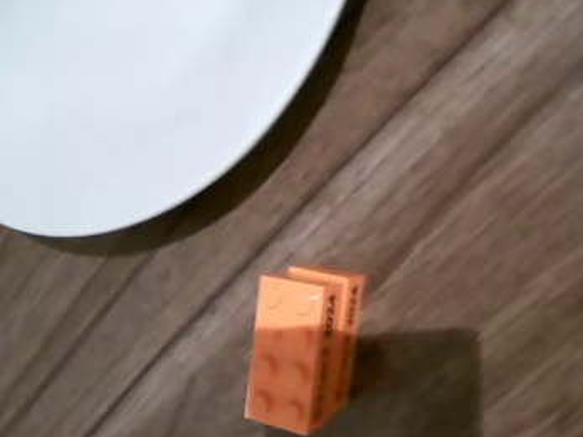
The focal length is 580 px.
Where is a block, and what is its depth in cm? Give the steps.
Pixel: (299, 352)
Opposite edges: (294, 432), (313, 270)
Size in the image = sqrt((313 - 294)**2 + (432 - 270)**2) = 163 px
True size ~ 4.0 cm
Distance from the camera = focal length * true size / size in the image = 580 * 4.0 / 163 = 14.2 cm
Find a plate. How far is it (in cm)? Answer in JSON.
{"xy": [123, 5], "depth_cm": 18.8}
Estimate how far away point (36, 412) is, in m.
0.211
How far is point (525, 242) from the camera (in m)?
0.137
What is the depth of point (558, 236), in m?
0.133
